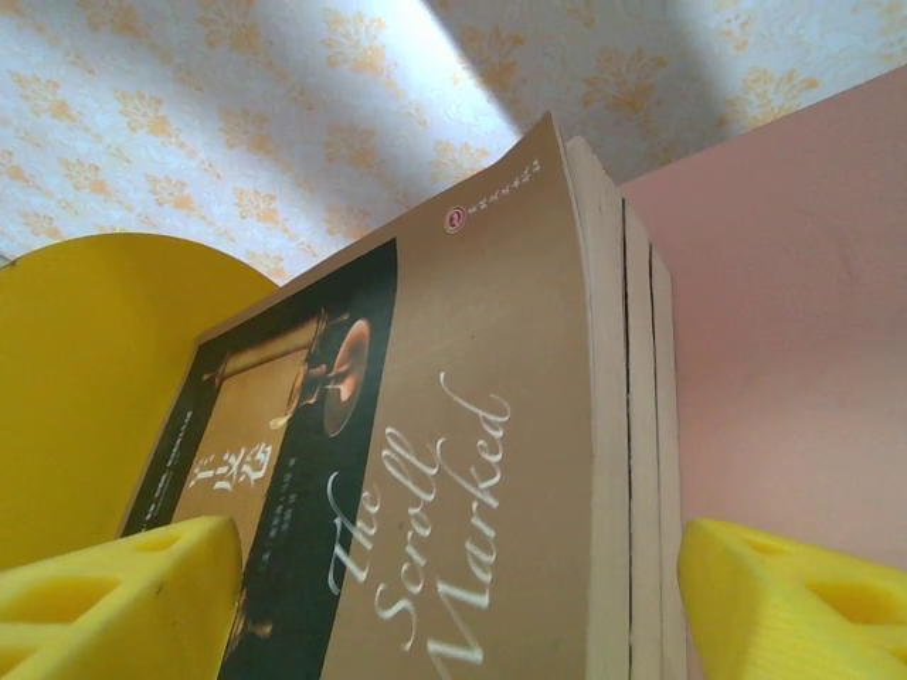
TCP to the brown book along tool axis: 3.8 cm
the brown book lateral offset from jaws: 0.7 cm left
